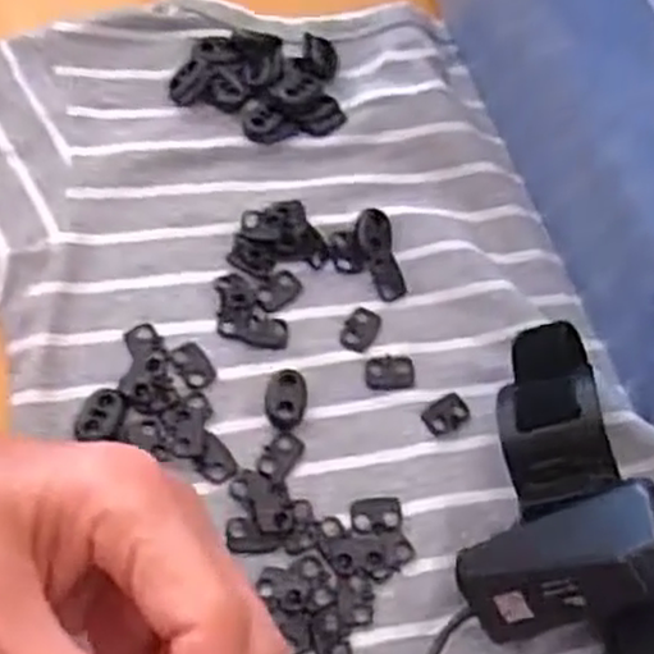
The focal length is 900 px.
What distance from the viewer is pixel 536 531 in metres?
0.282

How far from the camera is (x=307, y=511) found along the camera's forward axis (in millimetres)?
310

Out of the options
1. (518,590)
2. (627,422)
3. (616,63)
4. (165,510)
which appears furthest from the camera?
(616,63)

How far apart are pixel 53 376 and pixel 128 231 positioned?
0.066 metres

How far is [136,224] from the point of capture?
0.354 m

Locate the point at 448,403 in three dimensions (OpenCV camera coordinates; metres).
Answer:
(0.045, 0.029, 0.332)

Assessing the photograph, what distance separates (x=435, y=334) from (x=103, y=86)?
174 millimetres

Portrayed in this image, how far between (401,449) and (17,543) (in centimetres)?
15.0

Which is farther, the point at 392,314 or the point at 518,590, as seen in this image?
the point at 392,314

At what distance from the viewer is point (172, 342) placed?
33.4 cm

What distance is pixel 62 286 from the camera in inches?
13.20

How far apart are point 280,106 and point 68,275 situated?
0.367 feet

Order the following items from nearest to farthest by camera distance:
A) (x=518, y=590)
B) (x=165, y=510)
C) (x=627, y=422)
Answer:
1. (x=165, y=510)
2. (x=518, y=590)
3. (x=627, y=422)

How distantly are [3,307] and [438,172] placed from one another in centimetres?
17.8

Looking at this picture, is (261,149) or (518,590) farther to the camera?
(261,149)

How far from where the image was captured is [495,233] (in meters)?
0.363

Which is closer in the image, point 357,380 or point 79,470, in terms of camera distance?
point 79,470

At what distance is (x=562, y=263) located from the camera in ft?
1.188

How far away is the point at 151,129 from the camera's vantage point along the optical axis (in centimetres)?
37.2

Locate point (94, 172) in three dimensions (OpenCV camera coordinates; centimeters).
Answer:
(-9.2, -6.1, 35.9)

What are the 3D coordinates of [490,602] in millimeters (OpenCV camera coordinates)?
(52, 88, 283)

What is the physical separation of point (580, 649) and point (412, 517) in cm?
7.1

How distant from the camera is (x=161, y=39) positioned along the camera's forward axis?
1.273 ft
